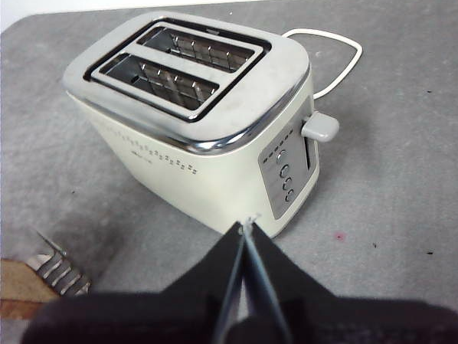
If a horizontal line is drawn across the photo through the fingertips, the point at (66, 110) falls above it.
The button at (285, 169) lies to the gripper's right.
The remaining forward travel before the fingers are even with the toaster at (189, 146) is 13.6 cm.
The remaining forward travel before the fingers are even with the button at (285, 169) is 18.5 cm.
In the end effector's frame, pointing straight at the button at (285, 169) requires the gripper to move down.
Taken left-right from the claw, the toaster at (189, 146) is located 4.7 cm to the left.
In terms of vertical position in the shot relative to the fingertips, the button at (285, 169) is further up.
